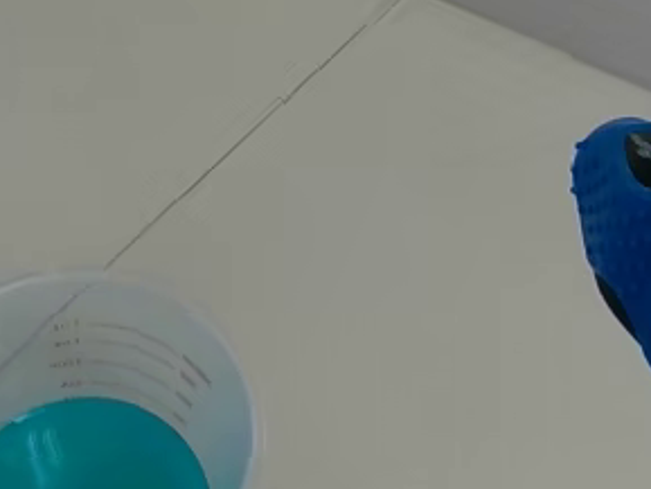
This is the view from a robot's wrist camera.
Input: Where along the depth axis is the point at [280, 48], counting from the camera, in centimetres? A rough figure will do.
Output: The camera is 45 centimetres from the point at [280, 48].
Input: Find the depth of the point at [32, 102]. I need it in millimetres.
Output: The camera is 408 millimetres from the point at [32, 102].
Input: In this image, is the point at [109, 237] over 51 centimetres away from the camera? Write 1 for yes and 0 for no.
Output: 0
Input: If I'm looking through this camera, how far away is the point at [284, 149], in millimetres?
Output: Depth: 408 millimetres.
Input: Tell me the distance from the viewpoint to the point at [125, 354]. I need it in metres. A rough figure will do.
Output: About 0.27 metres from the camera.
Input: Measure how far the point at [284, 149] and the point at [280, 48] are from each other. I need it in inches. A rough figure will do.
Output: My estimate is 3 inches.
